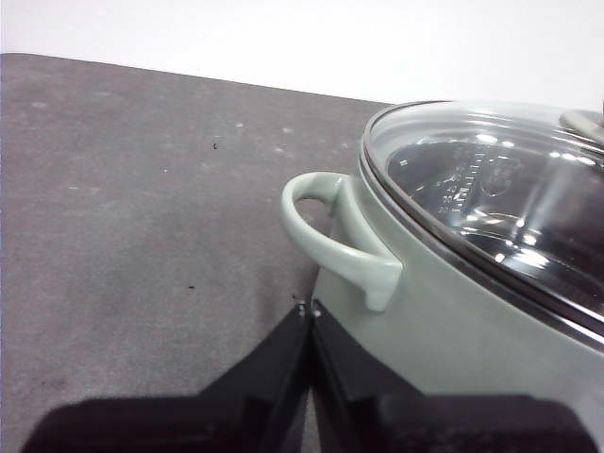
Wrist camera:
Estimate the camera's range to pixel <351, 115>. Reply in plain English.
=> The depth is 69.1 centimetres.
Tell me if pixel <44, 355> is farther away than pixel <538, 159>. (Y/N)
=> N
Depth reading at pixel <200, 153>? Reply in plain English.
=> About 48.4 centimetres.
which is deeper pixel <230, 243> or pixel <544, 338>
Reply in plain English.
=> Pixel <230, 243> is further away.
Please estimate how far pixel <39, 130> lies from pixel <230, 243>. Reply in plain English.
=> Somewhere around 27.4 centimetres.
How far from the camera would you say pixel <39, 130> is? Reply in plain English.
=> Depth: 46.0 centimetres.
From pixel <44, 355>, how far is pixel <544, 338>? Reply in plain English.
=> Estimated: 24.8 centimetres.
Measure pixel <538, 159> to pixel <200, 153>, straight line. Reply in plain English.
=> My estimate is 33.9 centimetres.
